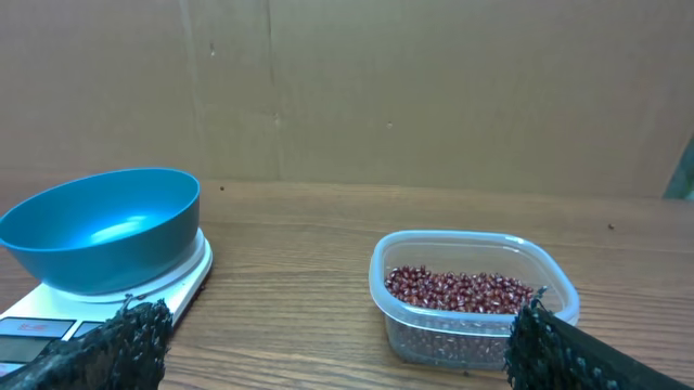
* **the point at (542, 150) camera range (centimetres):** 57.6
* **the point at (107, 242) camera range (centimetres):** 27.9
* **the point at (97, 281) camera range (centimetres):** 29.6
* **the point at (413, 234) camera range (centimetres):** 34.4
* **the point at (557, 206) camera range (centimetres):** 56.0
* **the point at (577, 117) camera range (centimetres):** 54.9
